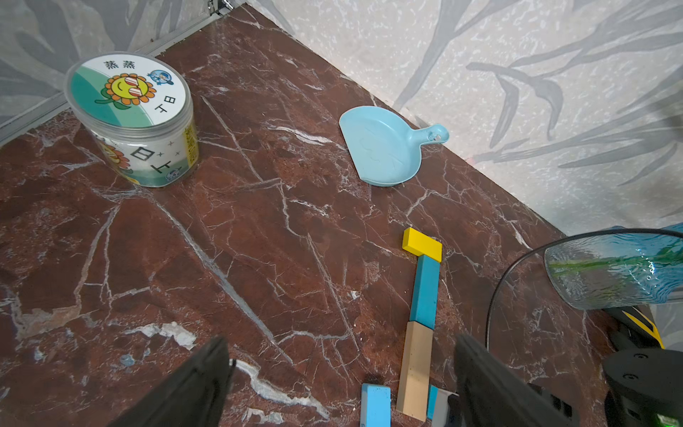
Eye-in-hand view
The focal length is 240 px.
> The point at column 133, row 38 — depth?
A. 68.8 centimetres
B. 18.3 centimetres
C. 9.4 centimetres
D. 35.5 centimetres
D. 35.5 centimetres
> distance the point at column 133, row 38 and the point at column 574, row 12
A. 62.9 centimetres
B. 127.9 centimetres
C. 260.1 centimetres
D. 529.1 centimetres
A. 62.9 centimetres
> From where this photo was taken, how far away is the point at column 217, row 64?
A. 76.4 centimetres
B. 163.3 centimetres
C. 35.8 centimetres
C. 35.8 centimetres
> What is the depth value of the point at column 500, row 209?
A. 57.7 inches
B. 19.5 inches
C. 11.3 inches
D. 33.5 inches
B. 19.5 inches
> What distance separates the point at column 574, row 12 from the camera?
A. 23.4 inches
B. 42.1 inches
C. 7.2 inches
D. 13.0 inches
D. 13.0 inches
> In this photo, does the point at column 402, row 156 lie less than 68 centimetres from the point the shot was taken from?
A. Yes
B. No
A. Yes
